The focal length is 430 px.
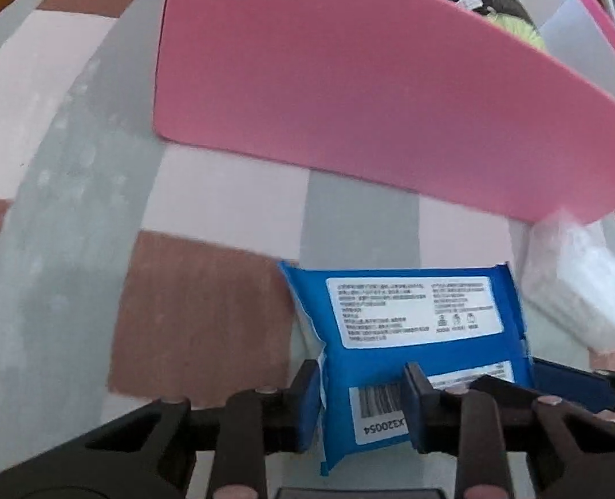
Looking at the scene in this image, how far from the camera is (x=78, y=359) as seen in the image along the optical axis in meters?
0.141

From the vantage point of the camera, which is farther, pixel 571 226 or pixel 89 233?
pixel 571 226

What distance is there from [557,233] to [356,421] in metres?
0.170

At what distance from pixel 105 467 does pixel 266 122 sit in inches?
5.94

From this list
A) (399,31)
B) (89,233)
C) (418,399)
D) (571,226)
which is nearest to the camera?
(418,399)

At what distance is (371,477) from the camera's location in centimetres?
15.5

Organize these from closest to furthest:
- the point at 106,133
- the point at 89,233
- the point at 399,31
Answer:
the point at 399,31 < the point at 89,233 < the point at 106,133

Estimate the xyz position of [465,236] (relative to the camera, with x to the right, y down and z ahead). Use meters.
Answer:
(0.088, -0.008, 0.228)

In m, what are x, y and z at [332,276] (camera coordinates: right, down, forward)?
(0.010, 0.011, 0.173)

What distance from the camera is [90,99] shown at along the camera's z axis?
18.8 centimetres

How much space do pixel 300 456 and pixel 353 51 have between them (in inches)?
5.91

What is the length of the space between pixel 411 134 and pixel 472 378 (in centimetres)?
11.0

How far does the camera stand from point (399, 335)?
159 millimetres

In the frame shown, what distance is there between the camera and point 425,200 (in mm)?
229

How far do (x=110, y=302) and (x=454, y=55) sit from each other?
16.1 cm

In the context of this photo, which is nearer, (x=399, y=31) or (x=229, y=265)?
(x=399, y=31)

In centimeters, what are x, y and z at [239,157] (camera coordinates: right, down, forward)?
(-3.3, -4.4, 20.1)

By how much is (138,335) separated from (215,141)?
0.306ft

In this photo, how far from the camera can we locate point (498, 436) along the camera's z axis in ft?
0.237

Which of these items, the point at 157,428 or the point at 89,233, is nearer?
the point at 157,428

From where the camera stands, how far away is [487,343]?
0.560 feet

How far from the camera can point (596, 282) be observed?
218 millimetres

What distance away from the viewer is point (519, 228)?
249 millimetres
